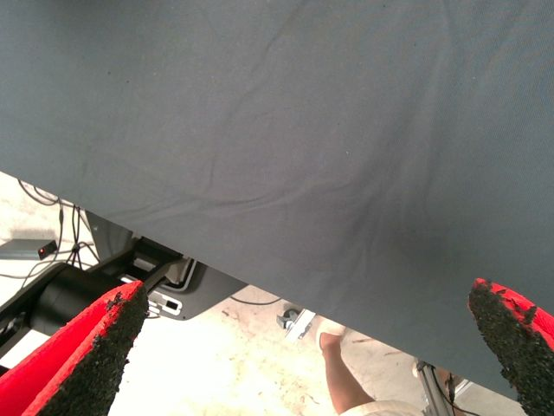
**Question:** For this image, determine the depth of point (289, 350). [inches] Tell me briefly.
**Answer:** Measured from the camera, point (289, 350) is 59.6 inches away.

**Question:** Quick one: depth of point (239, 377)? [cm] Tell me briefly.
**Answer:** From where the picture was taken, point (239, 377) is about 155.2 centimetres away.

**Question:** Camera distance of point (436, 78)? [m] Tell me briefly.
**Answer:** The depth of point (436, 78) is 0.274 metres.

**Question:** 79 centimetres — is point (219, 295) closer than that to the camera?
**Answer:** nope

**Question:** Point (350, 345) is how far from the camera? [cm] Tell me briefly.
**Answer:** Point (350, 345) is at a depth of 143.7 centimetres.

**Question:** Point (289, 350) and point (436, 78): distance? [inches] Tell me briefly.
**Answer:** Straight-line distance, point (289, 350) to point (436, 78): 57.7 inches.

